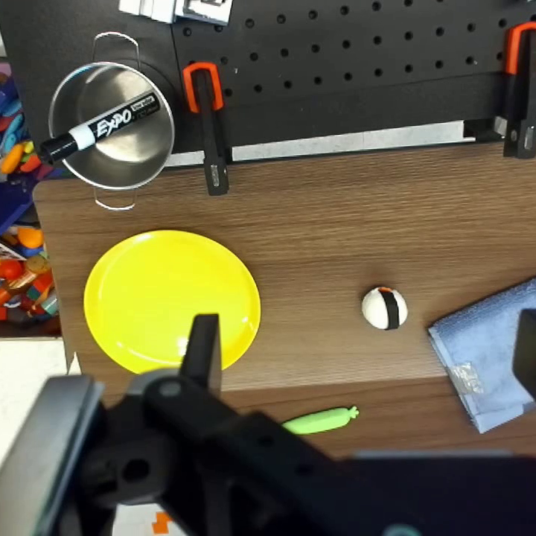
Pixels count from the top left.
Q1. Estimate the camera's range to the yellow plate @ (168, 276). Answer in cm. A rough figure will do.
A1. 58 centimetres, roughly.

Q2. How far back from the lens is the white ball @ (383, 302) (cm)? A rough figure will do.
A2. I'd estimate 58 centimetres.

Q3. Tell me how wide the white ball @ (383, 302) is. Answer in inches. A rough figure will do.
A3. Best guess: 2 inches.

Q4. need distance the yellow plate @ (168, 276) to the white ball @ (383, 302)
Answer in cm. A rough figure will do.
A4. ~23 centimetres

